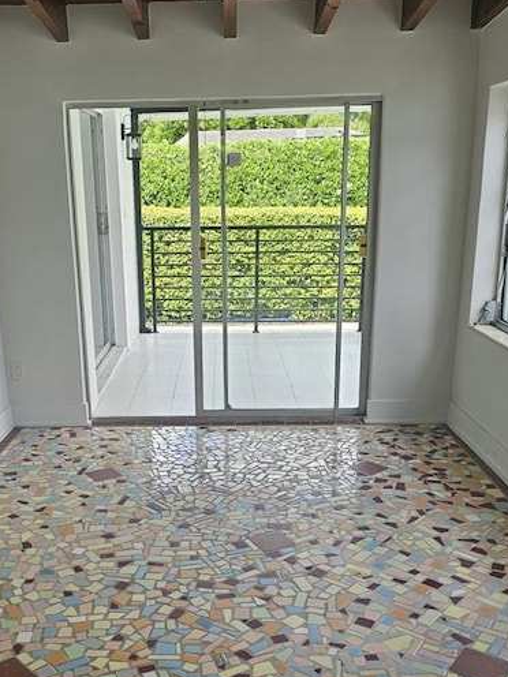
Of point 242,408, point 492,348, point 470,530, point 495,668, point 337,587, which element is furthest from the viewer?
point 242,408

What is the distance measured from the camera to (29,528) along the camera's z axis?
3385mm

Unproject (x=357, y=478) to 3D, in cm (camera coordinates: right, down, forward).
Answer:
(55, 75, 403)

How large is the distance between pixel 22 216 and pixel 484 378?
9.59 feet

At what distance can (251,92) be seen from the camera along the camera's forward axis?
15.3 ft

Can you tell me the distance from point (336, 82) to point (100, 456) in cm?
259

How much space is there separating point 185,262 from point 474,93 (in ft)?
11.9

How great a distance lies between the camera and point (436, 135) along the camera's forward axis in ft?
15.4

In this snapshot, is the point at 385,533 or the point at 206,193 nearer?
the point at 385,533

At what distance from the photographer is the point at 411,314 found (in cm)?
491

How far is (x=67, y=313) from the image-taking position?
4.81 meters

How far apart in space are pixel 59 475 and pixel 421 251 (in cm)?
257

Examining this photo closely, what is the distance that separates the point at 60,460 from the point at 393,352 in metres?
2.21

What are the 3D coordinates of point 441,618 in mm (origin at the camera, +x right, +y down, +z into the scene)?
(681, 1017, 2691)

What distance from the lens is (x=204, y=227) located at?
16.1ft

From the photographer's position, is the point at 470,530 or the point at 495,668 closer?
the point at 495,668

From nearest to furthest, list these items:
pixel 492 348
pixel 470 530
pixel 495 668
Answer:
pixel 495 668, pixel 470 530, pixel 492 348

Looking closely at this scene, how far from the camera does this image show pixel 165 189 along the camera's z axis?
693 cm

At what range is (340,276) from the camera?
16.3 feet

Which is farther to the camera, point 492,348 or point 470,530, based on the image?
point 492,348

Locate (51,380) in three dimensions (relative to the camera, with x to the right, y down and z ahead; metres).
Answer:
(-1.33, 0.28, 4.90)

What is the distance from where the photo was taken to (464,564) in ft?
10.1

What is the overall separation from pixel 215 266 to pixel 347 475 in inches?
66.4
